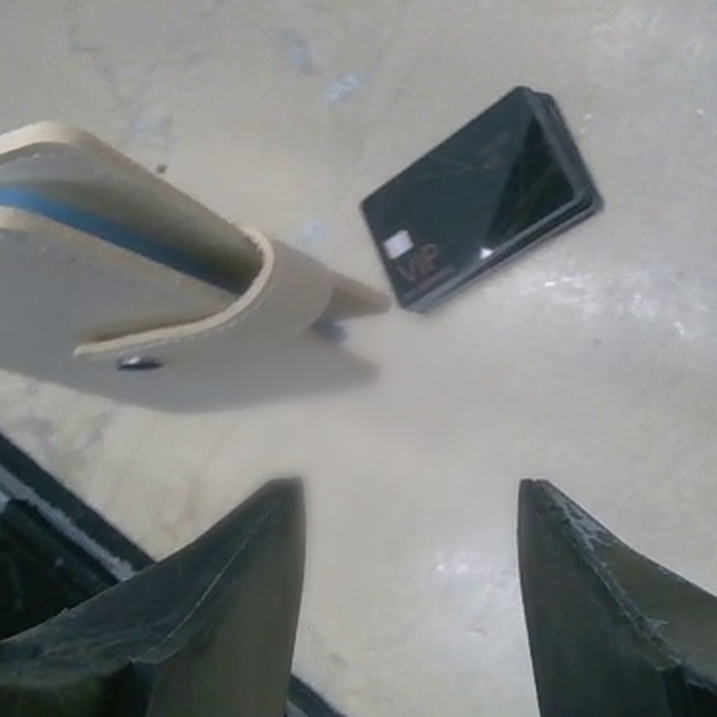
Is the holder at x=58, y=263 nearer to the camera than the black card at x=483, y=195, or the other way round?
holder
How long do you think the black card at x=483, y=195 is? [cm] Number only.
9.0
